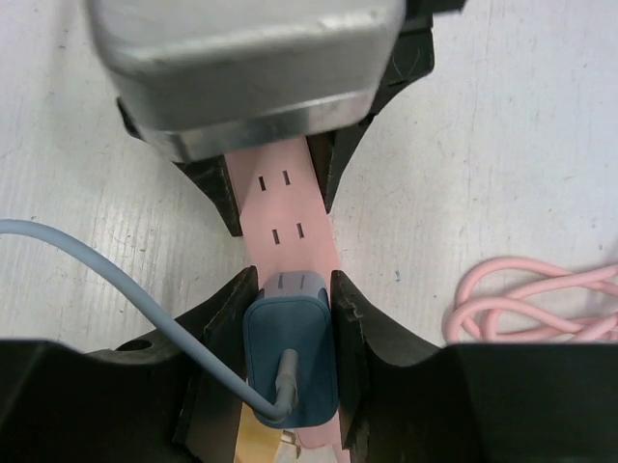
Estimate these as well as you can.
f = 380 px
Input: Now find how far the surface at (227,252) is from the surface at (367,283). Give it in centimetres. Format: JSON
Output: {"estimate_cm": 8.5}
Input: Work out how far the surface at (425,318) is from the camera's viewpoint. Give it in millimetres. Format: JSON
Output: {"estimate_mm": 232}
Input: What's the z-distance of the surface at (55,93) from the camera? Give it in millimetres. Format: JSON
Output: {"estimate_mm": 206}
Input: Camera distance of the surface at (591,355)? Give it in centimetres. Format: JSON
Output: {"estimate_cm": 3.4}
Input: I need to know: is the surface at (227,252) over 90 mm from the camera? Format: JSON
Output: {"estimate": true}
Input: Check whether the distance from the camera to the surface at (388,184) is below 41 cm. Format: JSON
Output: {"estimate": true}
